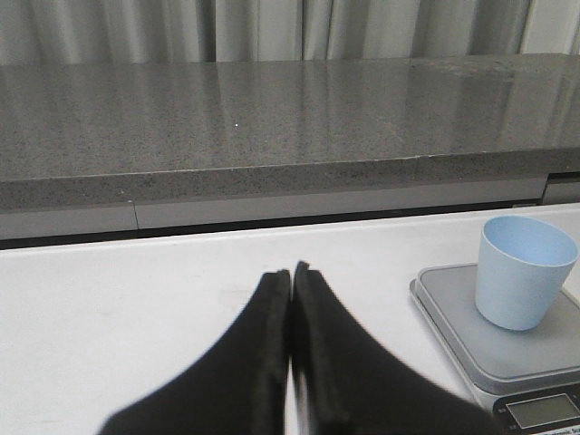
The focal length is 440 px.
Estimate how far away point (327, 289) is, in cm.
10.8
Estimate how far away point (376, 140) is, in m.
0.638
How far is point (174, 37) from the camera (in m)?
1.073
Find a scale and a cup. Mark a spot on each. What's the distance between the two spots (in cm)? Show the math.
Scale: pixel (520, 373), depth ≈ 35.8 cm
Cup: pixel (508, 289), depth ≈ 37.1 cm
Offset in the image plane ≈ 6.5 cm
Depth offset = 37.1 - 35.8 = 1.3 cm
Distance = √(offset in the image plane² + depth offset²) = √(6.5² + 1.3²) = 6.6 cm
